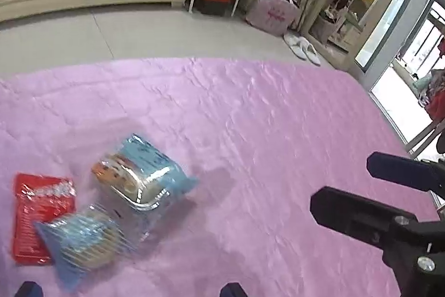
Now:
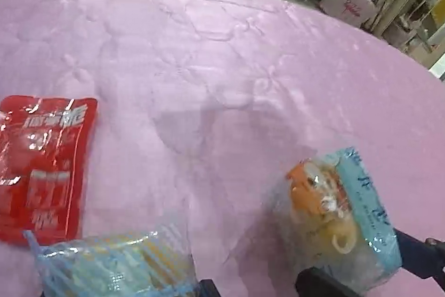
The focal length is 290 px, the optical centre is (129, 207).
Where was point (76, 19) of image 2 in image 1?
[45, 115]
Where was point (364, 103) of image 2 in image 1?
[253, 130]
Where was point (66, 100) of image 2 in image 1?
[55, 178]
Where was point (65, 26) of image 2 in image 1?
[39, 121]
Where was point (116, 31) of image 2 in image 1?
[73, 122]
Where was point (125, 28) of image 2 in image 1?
[78, 118]
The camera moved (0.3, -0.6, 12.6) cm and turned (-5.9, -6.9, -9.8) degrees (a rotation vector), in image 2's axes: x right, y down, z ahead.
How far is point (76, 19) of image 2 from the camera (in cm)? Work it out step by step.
Same point in image 1: (45, 115)
Lens distortion: too large to triangulate
Depth by eye ≈ 19.5 cm
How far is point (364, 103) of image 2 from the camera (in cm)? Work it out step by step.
Same point in image 1: (253, 130)
Lens distortion: too large to triangulate
Depth by eye ≈ 18.8 cm
